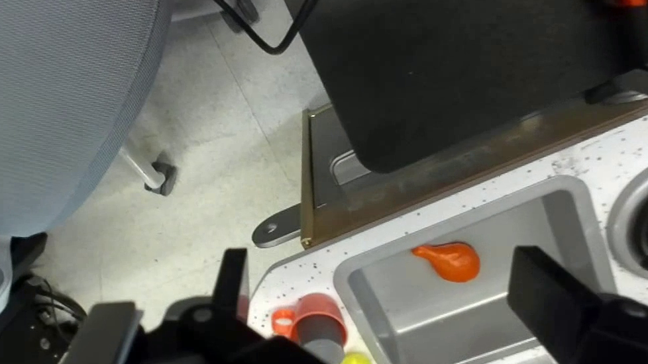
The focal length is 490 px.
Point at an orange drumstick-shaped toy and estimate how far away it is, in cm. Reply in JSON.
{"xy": [451, 257], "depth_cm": 54.2}
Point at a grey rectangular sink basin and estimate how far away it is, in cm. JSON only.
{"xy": [436, 323], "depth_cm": 59.0}
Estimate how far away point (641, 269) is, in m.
0.471
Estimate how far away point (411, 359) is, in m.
0.565
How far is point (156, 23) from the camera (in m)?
0.507
